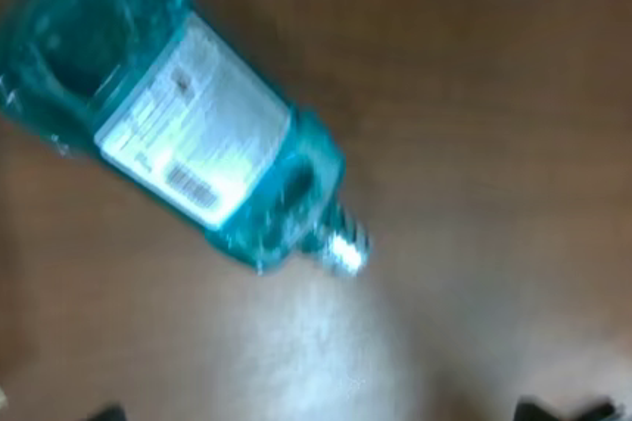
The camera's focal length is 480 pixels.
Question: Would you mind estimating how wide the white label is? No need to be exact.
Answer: 0.06 m

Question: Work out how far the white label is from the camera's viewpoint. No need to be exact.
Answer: Its depth is about 0.19 m.

